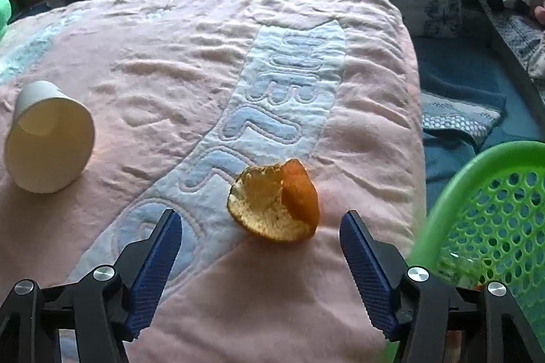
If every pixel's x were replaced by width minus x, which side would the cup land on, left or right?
right
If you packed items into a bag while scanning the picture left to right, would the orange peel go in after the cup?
yes
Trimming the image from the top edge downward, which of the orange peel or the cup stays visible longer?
the orange peel
